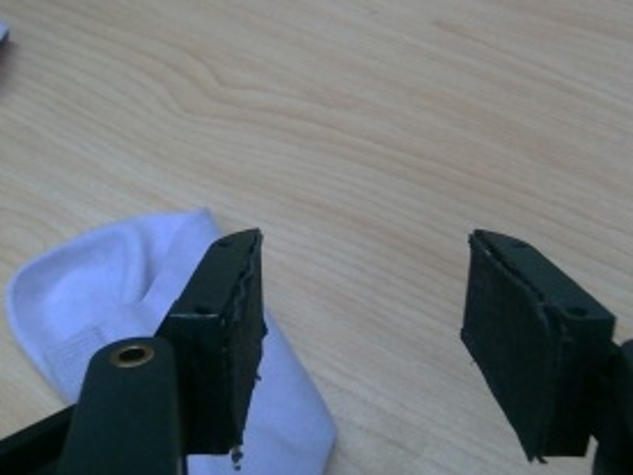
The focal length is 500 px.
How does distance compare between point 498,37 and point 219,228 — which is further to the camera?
point 498,37

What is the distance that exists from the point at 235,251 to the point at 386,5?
25.0 cm

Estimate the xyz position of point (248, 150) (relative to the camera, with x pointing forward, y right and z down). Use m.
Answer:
(0.228, -0.031, -0.040)

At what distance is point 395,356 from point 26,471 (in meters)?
0.128

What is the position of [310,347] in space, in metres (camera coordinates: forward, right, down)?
(0.174, -0.002, 0.038)

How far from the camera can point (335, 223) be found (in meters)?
0.204

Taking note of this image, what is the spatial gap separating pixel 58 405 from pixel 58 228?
0.245ft

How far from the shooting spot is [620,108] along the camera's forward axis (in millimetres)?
241

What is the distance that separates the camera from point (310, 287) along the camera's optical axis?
7.40 inches

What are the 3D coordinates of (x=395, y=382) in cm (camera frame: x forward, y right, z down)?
(16.7, 2.7, 4.8)

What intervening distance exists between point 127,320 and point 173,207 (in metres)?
0.055

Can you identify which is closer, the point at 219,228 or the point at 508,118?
the point at 219,228

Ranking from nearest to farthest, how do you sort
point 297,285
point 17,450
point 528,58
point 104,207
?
point 17,450 → point 297,285 → point 104,207 → point 528,58

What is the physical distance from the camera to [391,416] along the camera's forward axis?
0.528ft

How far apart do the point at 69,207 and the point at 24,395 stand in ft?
0.261

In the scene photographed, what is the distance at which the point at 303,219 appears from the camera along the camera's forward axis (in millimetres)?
206

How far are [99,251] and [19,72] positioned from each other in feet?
0.457

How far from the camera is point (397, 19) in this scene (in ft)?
0.935

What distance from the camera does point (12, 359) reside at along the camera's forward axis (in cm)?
17.4

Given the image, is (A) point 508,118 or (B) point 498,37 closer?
(A) point 508,118

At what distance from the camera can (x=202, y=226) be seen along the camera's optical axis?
195mm

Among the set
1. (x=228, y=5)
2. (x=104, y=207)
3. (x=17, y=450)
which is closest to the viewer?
(x=17, y=450)

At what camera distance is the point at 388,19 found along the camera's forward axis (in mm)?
285
